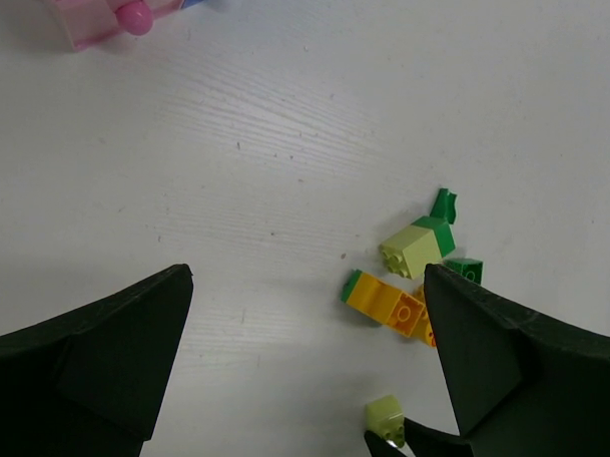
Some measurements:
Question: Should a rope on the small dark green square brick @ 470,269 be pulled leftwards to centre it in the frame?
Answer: yes

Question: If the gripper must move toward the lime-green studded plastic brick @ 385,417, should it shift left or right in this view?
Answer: right

